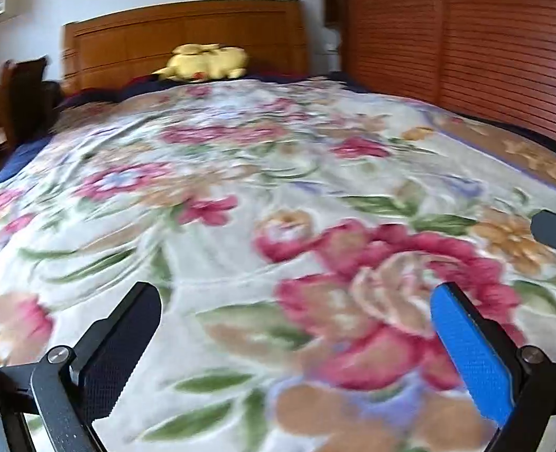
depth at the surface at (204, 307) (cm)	32.6
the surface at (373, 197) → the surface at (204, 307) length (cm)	32.2
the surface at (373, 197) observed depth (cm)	50.9
